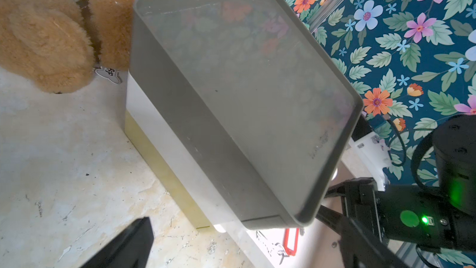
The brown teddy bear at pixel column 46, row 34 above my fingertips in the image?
yes
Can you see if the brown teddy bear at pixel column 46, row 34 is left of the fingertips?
yes
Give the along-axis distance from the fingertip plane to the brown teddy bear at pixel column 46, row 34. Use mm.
153 mm
